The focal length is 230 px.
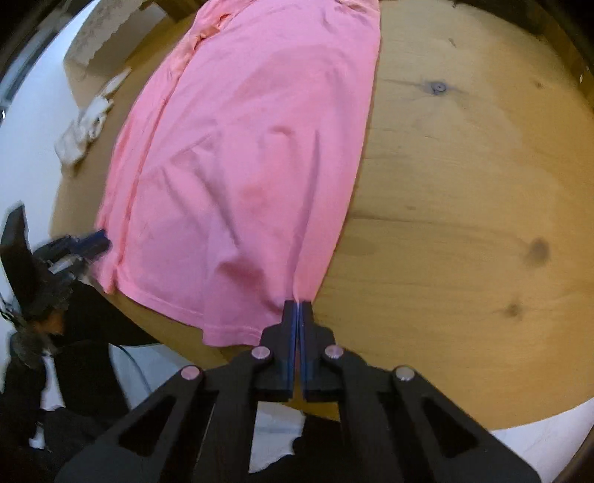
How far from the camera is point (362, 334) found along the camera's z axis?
4.19 inches

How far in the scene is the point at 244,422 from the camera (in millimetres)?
48

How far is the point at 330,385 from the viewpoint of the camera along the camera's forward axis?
0.066m

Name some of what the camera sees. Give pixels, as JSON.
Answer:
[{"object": "round wooden table", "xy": [464, 193]}]

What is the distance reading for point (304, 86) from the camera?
0.134 metres

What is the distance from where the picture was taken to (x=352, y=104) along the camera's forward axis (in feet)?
0.395

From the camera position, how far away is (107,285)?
0.174m

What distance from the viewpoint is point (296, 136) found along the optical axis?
0.430ft

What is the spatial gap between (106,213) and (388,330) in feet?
0.979

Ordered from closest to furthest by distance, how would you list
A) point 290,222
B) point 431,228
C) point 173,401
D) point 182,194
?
point 173,401, point 431,228, point 290,222, point 182,194

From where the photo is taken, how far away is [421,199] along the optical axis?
0.102m

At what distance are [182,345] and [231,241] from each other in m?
0.092

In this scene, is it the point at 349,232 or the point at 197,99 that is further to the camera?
the point at 197,99

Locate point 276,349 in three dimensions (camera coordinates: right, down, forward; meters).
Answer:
(-0.008, 0.039, 0.083)

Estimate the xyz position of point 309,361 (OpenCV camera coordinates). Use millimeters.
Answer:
(4, 40, 75)

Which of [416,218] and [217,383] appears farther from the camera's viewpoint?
[416,218]

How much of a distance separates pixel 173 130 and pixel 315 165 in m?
0.162

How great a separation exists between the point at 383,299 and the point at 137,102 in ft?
1.162
